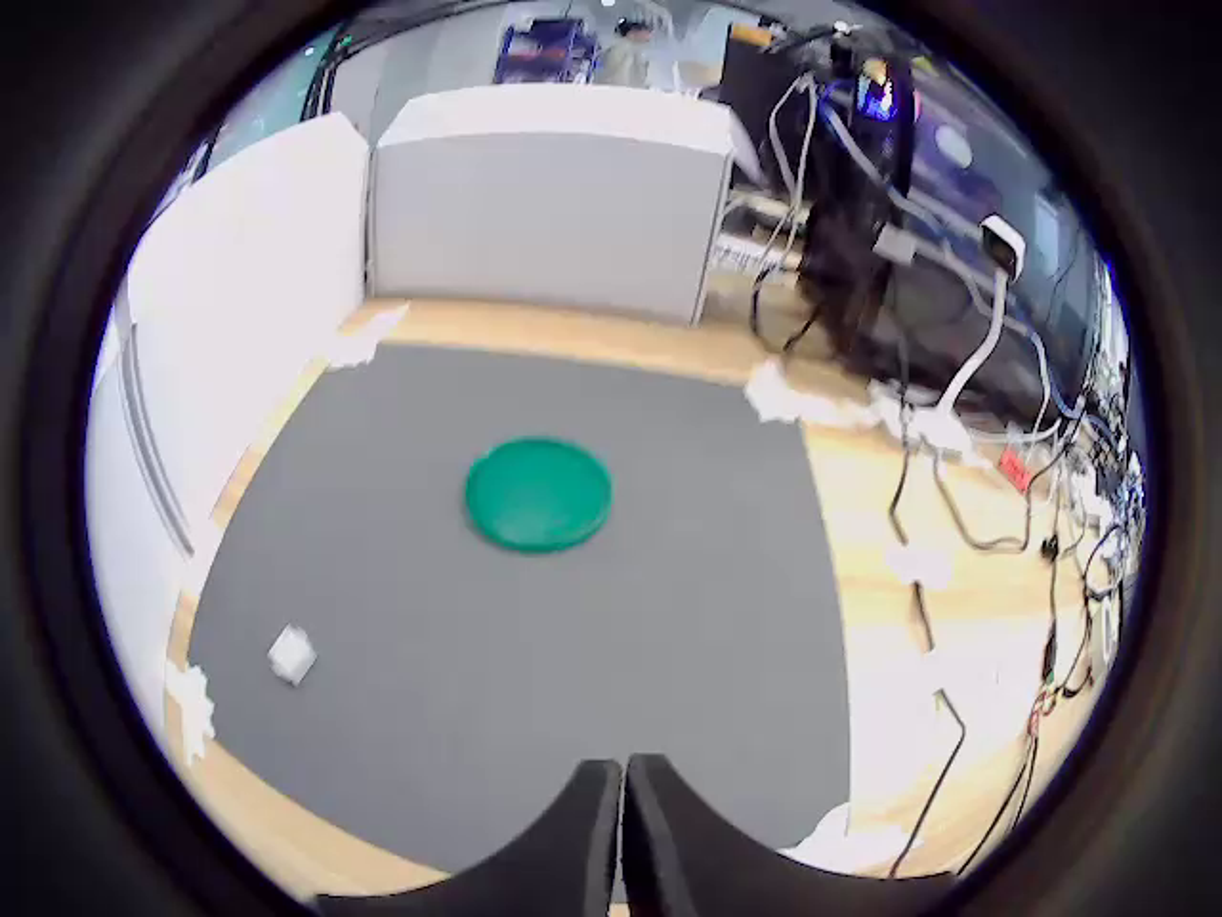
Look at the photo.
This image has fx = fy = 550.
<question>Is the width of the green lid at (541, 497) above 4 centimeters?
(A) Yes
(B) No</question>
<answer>A</answer>
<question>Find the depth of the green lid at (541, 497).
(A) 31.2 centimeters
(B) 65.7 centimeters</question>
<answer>A</answer>
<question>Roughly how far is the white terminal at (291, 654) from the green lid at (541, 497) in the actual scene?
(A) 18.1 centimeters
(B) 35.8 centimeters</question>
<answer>A</answer>
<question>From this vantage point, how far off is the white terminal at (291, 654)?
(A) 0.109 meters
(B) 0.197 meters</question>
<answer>B</answer>
